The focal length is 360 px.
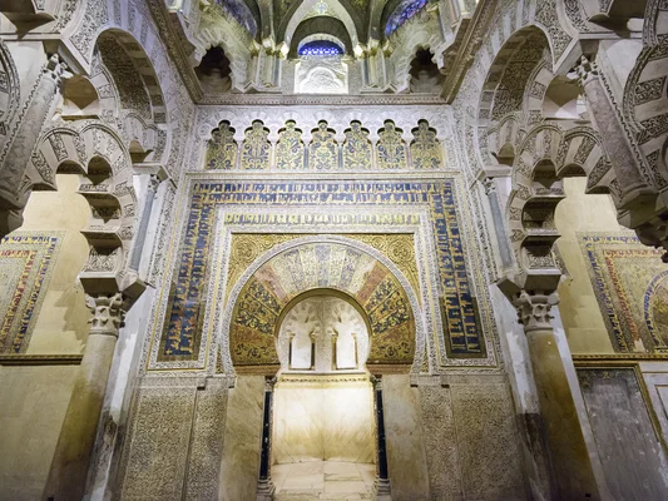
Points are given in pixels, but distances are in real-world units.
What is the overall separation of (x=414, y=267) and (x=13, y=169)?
424 cm

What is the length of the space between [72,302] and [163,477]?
8.41ft

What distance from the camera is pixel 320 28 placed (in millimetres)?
7030

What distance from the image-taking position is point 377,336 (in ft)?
14.8

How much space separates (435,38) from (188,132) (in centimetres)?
422

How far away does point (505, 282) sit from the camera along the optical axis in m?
4.43

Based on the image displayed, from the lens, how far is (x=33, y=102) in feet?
8.70

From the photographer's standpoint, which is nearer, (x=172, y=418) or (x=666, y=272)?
(x=172, y=418)

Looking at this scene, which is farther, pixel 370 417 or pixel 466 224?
pixel 370 417

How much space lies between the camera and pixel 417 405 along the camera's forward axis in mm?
4219

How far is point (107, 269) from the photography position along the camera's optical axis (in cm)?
411

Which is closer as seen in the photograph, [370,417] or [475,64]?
[475,64]

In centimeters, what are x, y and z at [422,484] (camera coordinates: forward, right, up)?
(389, 94, -248)

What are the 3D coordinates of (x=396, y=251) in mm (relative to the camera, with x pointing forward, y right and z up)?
(5060, 859, -9)

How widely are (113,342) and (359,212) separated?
11.5 ft

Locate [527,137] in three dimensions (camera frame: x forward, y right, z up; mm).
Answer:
(4159, 2159, 1273)

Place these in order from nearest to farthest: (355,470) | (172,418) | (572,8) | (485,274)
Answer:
(572,8) < (172,418) < (485,274) < (355,470)

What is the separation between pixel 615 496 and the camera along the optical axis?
4.21 m

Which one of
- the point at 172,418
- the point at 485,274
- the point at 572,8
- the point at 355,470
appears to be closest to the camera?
the point at 572,8

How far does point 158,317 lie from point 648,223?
4914 mm

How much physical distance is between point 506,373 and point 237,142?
5.00m

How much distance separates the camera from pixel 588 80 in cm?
305

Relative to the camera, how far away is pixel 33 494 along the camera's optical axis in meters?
3.81
